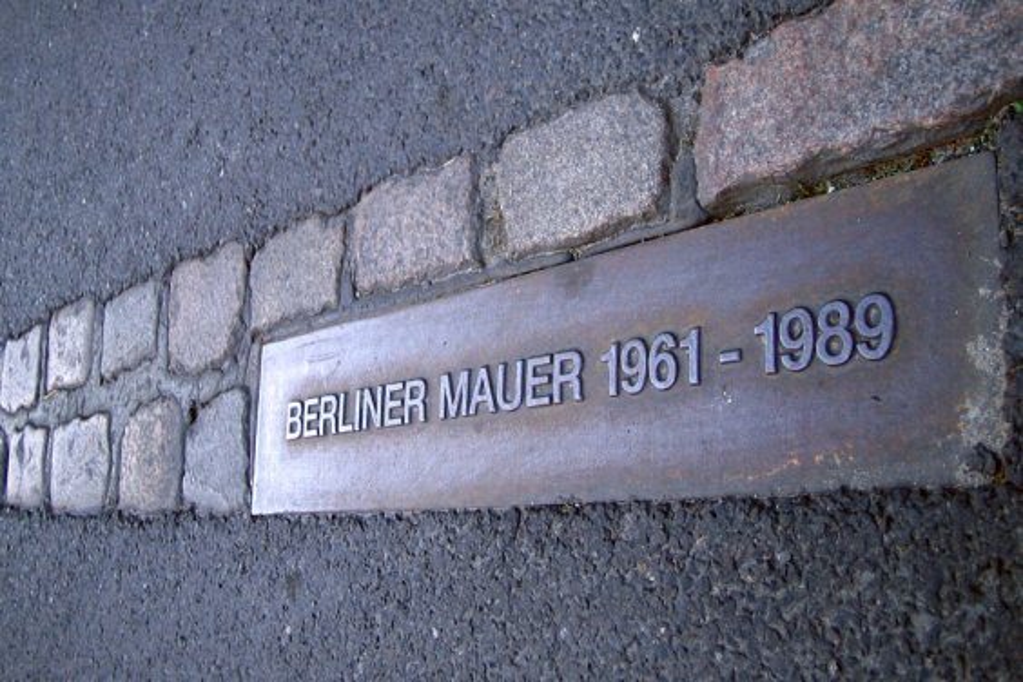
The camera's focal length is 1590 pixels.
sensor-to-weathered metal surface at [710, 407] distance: 104.1 centimetres.
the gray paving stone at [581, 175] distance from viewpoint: 116.7 centimetres.
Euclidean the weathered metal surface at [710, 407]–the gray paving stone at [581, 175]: 22.2 centimetres.
